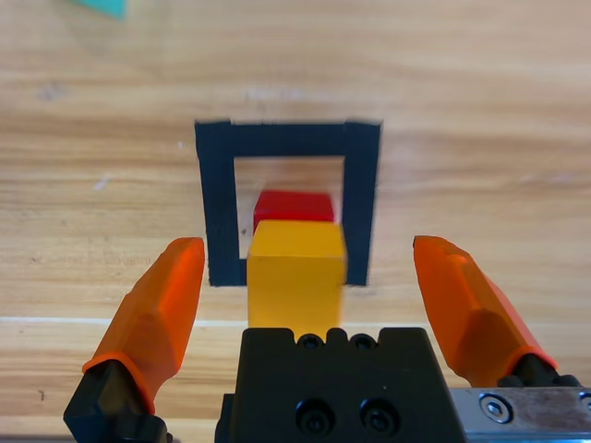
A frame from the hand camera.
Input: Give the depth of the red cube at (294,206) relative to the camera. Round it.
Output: Somewhere near 0.20 m.
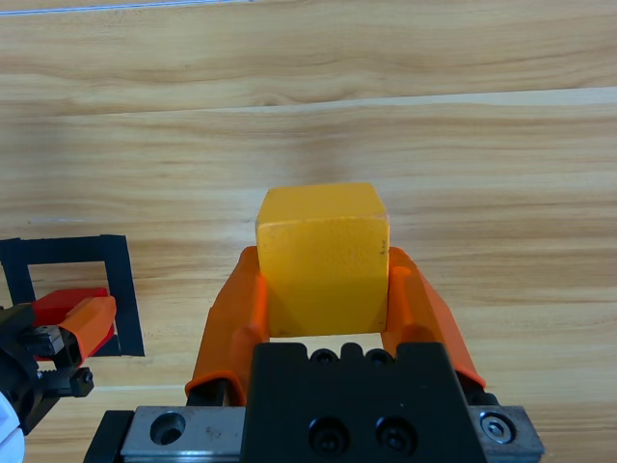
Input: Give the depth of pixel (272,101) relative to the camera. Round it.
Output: Somewhere near 0.26 m.
